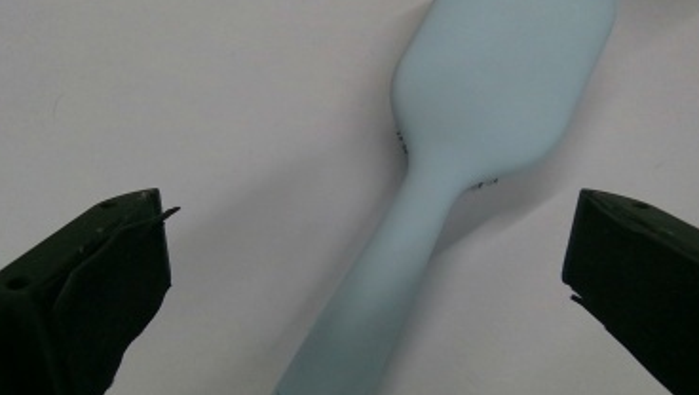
Q: I'm trying to tell which is farther from the camera, the hairbrush located at (x=470, y=166) or the surface at (x=646, y=181). Reply in plain English.
A: My answer is the surface at (x=646, y=181).
Q: Please compute the straight-line distance between the surface at (x=73, y=213) and the hairbrush located at (x=470, y=166). Reply in plain English.
A: Around 17.5 centimeters.
Q: Tell me the distance between the camera and the surface at (x=240, y=14). Reply in plain English.
A: About 22.8 centimeters.
Q: Where along the depth axis is the surface at (x=94, y=131), counting from the camera? Reply in plain English.
A: About 20.1 centimeters from the camera.
